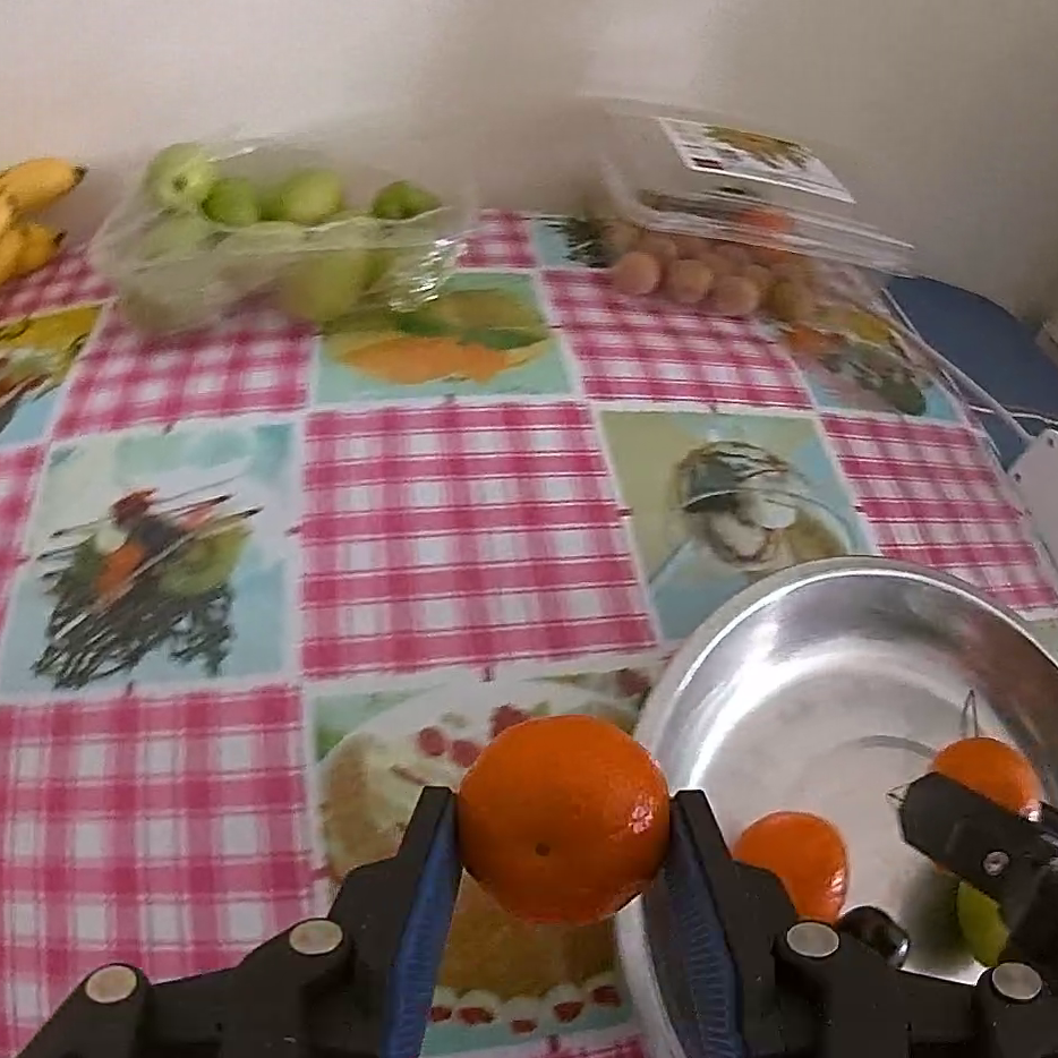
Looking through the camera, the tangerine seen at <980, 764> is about fifteen centimetres away.
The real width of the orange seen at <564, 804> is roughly three centimetres.
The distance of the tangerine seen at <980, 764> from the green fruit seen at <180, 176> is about forty-two centimetres.
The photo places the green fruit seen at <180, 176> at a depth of twenty-seven centimetres.
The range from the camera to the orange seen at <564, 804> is ten centimetres.
